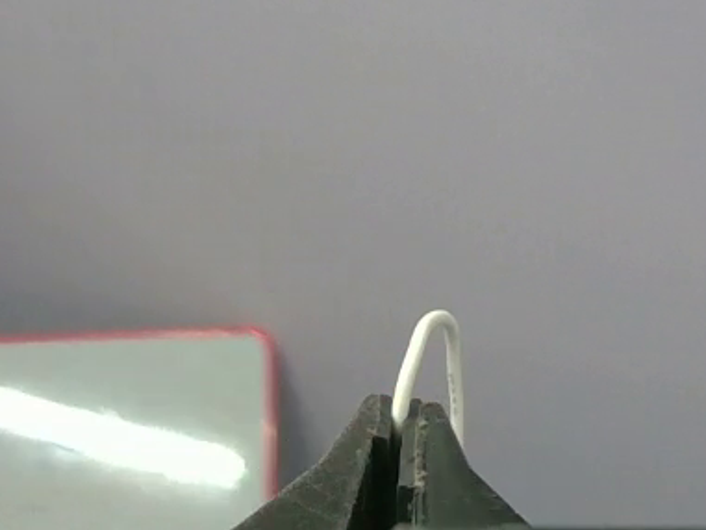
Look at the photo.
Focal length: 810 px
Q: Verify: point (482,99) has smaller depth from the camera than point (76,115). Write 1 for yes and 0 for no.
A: 1
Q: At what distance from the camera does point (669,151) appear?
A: Approx. 57 cm.
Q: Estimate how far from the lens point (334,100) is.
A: Approx. 66 cm.
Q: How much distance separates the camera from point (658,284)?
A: Approx. 61 cm.
